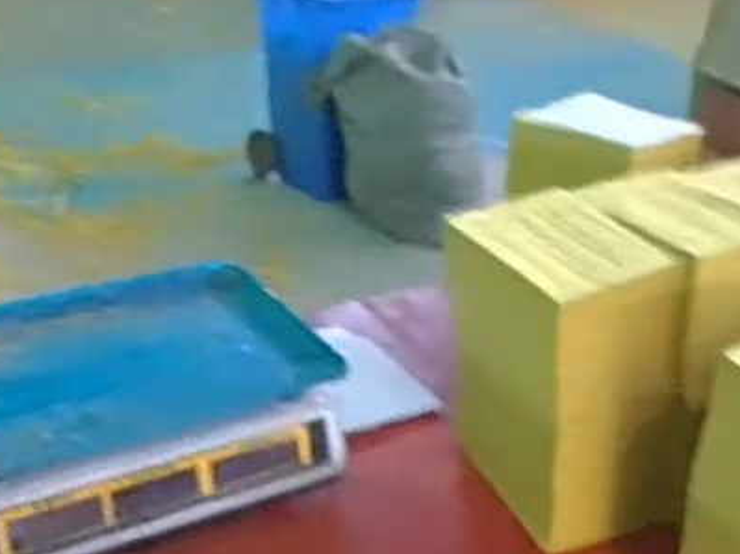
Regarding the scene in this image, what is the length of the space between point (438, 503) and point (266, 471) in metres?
0.153

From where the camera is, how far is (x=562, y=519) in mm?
811

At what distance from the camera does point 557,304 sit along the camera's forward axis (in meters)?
0.744

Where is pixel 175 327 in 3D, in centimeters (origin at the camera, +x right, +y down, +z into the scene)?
(-16.3, 4.2, 91.2)

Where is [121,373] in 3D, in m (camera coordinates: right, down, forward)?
(-0.196, 0.076, 0.858)

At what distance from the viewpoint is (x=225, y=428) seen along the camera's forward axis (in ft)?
2.689

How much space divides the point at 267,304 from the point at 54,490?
261mm

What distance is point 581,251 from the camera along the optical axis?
0.797 meters

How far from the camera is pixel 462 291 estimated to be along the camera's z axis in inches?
32.90

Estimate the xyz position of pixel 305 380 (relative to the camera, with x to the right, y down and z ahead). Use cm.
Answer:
(-5.1, 8.2, 85.2)

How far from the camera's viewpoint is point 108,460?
2.564 ft

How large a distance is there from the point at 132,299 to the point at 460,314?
297mm

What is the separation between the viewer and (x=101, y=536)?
2.561ft

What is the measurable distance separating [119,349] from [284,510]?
0.616ft

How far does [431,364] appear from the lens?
1048 millimetres

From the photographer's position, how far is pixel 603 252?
31.20 inches

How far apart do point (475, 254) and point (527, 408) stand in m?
0.121
